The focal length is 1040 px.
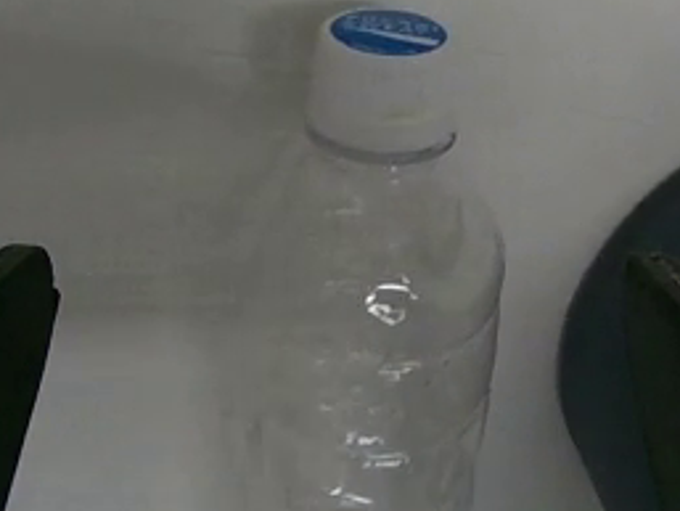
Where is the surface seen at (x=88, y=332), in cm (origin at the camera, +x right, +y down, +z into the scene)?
(-6.7, 2.0, 28.2)

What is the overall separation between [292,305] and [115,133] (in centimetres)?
6.0

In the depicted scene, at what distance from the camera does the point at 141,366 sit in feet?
0.96

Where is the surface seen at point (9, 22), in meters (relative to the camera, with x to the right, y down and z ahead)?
(-0.074, -0.052, 0.230)

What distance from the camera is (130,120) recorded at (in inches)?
9.83

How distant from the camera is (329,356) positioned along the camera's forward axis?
240 millimetres

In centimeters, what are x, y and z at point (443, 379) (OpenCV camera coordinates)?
(2.3, 2.8, 23.7)

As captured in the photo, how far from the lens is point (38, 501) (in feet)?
1.02

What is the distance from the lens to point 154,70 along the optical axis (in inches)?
9.60

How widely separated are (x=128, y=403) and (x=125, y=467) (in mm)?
24

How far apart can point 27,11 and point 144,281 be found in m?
0.08

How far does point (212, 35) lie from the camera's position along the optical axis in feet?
0.79

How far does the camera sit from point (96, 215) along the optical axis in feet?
0.86

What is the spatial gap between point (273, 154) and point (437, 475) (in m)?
0.09

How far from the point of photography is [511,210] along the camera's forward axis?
0.29 meters

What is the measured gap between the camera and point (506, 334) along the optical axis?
31.3cm
